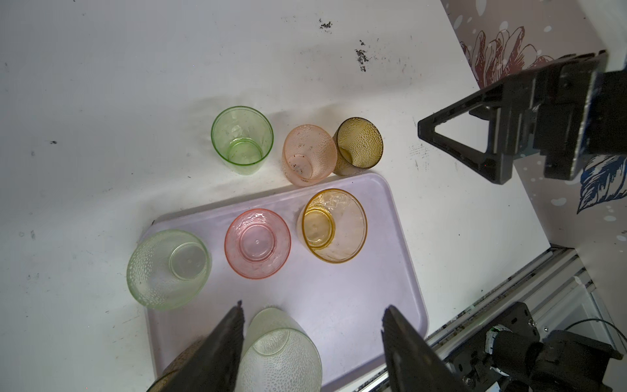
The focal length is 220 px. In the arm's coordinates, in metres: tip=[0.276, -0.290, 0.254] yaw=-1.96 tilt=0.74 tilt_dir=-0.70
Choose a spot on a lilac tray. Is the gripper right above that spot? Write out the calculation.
Lilac tray: pixel (336, 298)
Going straight down, the gripper lands at: (270, 275)
Offset right in the picture ≈ 0.108 m
Offset up in the picture ≈ -0.043 m
Picture right, in the arm's axes = (cos(yaw), sin(yaw)) = (cos(-1.96), sin(-1.96)) = (-0.379, -0.925)
Picture up, in the arm's axes = (-sin(yaw), cos(yaw)) = (0.925, -0.379)
Move = offset right · picture right + offset up · picture up = 0.108 · (-0.379, -0.925) + (-0.043) · (0.925, -0.379) = (-0.081, -0.084) m
Goal = tip + move = (0.276, -0.290) + (-0.081, -0.084) = (0.195, -0.374) m
Distance to move = √((-0.081)² + (-0.084)²) = 0.117 m
Lined up (within 0.02 m)? 0.117 ≥ 0.02, so no
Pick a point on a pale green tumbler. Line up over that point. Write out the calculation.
Pale green tumbler: pixel (242, 136)
Going straight down, the gripper lands at: (270, 275)
Offset right in the picture ≈ -0.043 m
Offset up in the picture ≈ 0.183 m
Picture right, in the arm's axes = (cos(yaw), sin(yaw)) = (cos(-1.96), sin(-1.96)) = (-0.379, -0.925)
Picture up, in the arm's axes = (-sin(yaw), cos(yaw)) = (0.925, -0.379)
Move = offset right · picture right + offset up · picture up = -0.043 · (-0.379, -0.925) + 0.183 · (0.925, -0.379) = (0.186, -0.030) m
Goal = tip + move = (0.276, -0.290) + (0.186, -0.030) = (0.462, -0.320) m
Distance to move = √(0.186² + (-0.030)²) = 0.188 m
Lined up before moving (within 0.02 m)? 0.188 ≥ 0.02, so no
